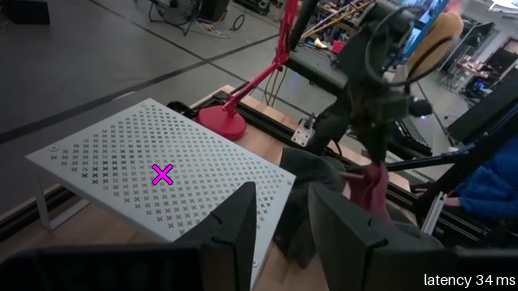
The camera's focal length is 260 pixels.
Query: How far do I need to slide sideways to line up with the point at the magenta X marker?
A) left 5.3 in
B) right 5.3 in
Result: A)
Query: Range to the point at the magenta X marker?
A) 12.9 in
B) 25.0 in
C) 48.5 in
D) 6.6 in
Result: A)
